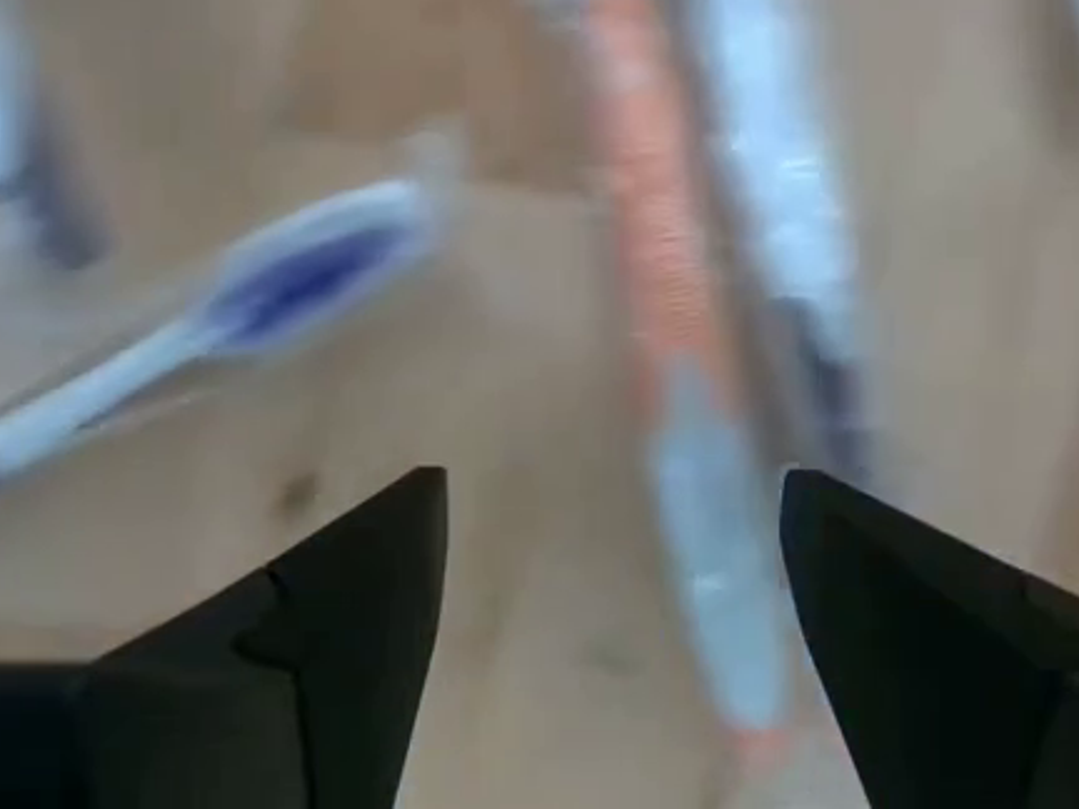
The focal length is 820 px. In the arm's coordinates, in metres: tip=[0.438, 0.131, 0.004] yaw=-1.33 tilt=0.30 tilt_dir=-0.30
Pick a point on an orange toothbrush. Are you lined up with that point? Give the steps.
Orange toothbrush: at (670, 285)
Where the gripper would land: (596, 477)
Gap right in the image ≈ 0.010 m
Gap up in the image ≈ 0.028 m
Image right, in the arm's axes = (cos(yaw), sin(yaw)) = (cos(-1.33), sin(-1.33)) = (0.238, -0.971)
Image up, in the arm's axes = (-sin(yaw), cos(yaw)) = (0.971, 0.238)
Move = gap right × image right + gap up × image up = 0.010 × (0.238, -0.971) + 0.028 × (0.971, 0.238) = (0.030, -0.003) m
Target = tip + move = (0.438, 0.131) + (0.030, -0.003) = (0.468, 0.128) m
Distance to move = √(0.030² + (-0.003)²) = 0.030 m
Lined up (within 0.02 m)? 0.030 ≥ 0.02, so no
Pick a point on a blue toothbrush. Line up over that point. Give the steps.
Blue toothbrush: at (118, 398)
Where the gripper would land: (596, 477)
Gap right in the image ≈ -0.067 m
Gap up in the image ≈ 0.013 m
Image right, in the arm's axes = (cos(yaw), sin(yaw)) = (cos(-1.33), sin(-1.33)) = (0.238, -0.971)
Image up, in the arm's axes = (-sin(yaw), cos(yaw)) = (0.971, 0.238)
Move = gap right × image right + gap up × image up = -0.067 × (0.238, -0.971) + 0.013 × (0.971, 0.238) = (-0.003, 0.068) m
Target = tip + move = (0.438, 0.131) + (-0.003, 0.068) = (0.435, 0.199) m
Distance to move = √((-0.003)² + 0.068²) = 0.068 m
Lined up to begin with (within 0.02 m)? 0.068 ≥ 0.02, so no
